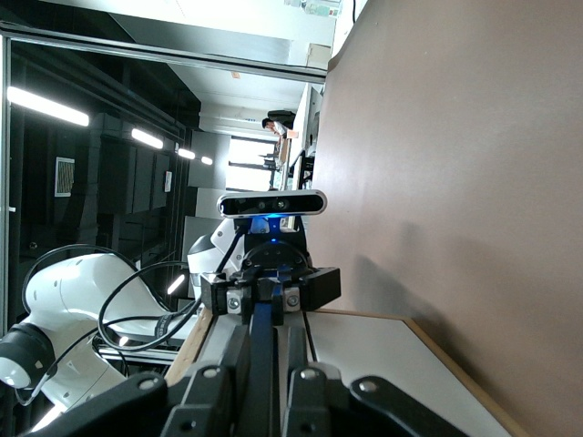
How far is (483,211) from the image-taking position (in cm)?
26.1

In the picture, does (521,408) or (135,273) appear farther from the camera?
(135,273)

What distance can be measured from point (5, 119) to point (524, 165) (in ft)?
5.248

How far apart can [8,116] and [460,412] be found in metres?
1.627

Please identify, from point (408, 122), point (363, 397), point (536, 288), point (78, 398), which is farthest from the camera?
point (78, 398)

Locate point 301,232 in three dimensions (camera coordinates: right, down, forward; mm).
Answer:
(8, 14, 392)

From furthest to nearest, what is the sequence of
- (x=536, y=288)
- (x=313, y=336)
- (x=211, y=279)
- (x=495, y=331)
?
(x=211, y=279) > (x=313, y=336) > (x=495, y=331) > (x=536, y=288)

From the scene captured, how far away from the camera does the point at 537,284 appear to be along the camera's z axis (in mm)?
202

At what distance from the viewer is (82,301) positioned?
569 mm

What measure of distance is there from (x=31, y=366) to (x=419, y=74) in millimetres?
725

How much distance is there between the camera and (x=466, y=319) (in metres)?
0.267

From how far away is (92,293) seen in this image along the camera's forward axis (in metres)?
0.565

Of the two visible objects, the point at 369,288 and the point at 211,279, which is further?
the point at 369,288

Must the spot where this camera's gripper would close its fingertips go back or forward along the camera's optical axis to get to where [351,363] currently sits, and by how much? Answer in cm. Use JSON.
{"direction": "forward", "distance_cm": 7.9}

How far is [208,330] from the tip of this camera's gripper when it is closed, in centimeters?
12.4

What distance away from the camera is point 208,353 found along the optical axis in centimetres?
23.6

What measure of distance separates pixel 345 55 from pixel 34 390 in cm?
99.6

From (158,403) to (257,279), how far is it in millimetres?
195

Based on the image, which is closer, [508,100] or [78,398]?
[508,100]

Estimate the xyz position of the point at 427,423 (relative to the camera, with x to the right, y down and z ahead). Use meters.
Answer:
(0.036, 0.055, 0.094)

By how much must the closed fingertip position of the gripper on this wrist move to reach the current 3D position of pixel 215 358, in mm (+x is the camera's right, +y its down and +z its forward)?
(-41, 31, 67)

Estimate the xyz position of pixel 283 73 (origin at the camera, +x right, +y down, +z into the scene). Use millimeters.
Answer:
(-37, -532, 1273)

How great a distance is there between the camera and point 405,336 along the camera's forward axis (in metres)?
0.305

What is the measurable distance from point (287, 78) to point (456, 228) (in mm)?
1141

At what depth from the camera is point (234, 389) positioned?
0.417ft

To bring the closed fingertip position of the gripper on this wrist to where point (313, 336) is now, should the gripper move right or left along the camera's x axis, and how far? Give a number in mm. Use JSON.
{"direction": "right", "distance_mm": 27}

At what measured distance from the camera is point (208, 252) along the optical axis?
44.6 centimetres
